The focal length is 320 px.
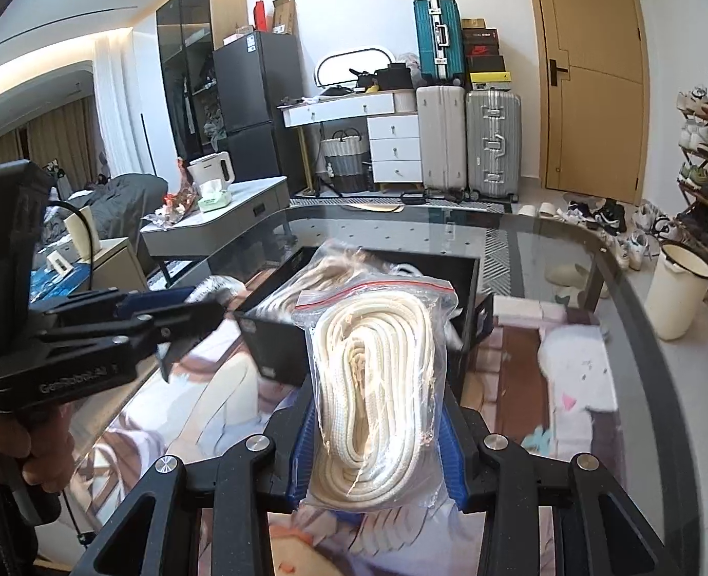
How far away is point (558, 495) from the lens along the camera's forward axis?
55 mm

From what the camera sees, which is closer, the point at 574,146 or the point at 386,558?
the point at 386,558

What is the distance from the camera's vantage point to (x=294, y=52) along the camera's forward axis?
206.6 centimetres

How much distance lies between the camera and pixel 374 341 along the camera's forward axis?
0.112m

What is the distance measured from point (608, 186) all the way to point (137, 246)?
333.5 cm

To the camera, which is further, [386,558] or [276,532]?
[276,532]

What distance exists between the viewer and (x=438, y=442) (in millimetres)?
87

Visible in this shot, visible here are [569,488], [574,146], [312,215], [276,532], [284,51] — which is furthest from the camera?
[284,51]

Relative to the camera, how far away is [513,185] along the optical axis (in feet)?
5.754

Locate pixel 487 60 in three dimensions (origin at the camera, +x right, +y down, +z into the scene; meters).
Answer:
(0.795, -1.449, 1.465)

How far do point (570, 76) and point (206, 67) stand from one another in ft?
9.704

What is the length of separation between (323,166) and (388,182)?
23.30 inches

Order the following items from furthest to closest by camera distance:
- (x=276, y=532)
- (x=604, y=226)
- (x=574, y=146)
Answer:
(x=574, y=146)
(x=604, y=226)
(x=276, y=532)

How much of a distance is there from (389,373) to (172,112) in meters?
3.382

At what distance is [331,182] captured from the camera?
93.56 inches

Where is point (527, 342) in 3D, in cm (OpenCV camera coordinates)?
(16.2, 5.0, 26.1)

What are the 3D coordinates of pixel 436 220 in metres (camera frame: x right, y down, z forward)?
(0.149, -0.124, 0.555)

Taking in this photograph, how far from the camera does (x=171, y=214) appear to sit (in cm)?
121.1

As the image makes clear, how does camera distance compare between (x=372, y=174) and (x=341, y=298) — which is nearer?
(x=341, y=298)

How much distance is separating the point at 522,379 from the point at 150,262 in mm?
1999

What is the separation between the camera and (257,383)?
26.7 cm

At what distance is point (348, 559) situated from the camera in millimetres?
134

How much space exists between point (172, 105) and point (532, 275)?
130.66 inches
